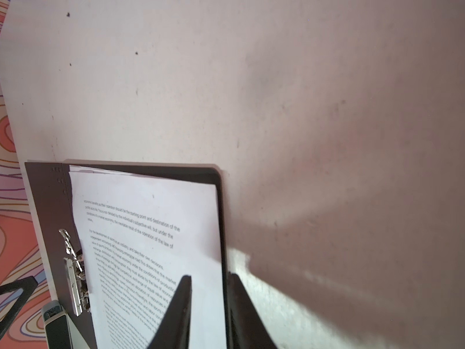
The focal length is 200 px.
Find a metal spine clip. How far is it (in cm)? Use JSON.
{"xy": [75, 262], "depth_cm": 24.4}
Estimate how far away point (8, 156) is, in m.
0.506
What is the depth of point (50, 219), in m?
0.348
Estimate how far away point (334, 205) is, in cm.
7.1
